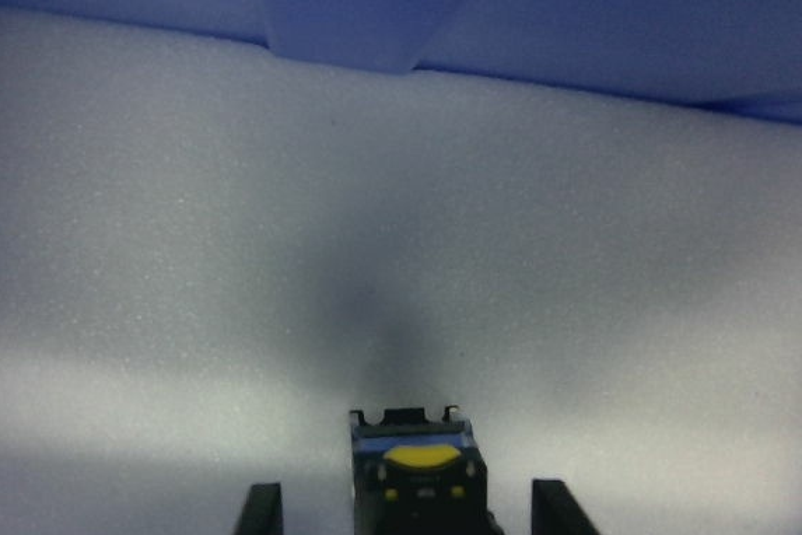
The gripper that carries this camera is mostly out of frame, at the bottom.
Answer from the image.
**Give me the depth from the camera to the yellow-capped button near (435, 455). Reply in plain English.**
About 13.5 cm from the camera.

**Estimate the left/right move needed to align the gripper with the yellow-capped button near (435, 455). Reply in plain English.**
It's 0.5 cm to the right.

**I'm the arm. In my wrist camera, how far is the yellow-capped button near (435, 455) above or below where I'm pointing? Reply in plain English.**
Offset is 2.4 cm up.

